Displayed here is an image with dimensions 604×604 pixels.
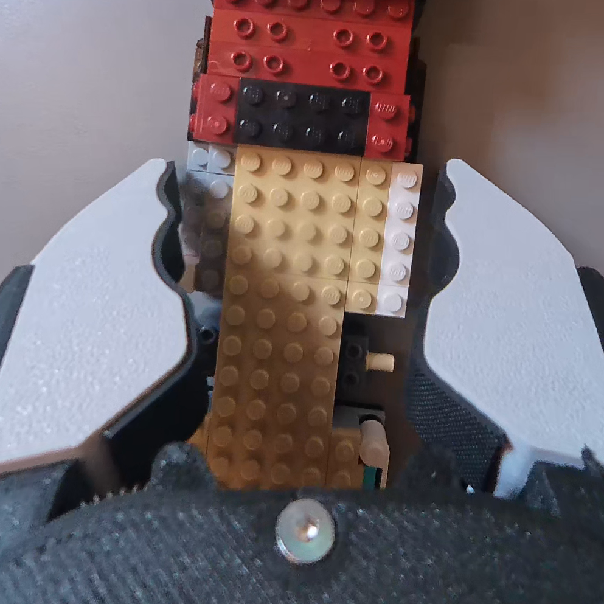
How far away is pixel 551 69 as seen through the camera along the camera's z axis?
0.129 meters

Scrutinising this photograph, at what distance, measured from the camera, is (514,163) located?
138mm

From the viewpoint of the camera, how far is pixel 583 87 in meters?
0.130

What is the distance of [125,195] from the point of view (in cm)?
10.6

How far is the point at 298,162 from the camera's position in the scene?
0.120 metres

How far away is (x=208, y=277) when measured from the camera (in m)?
0.131

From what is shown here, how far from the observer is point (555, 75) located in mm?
130

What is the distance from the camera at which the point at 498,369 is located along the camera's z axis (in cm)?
7.4

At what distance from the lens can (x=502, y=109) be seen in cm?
13.3
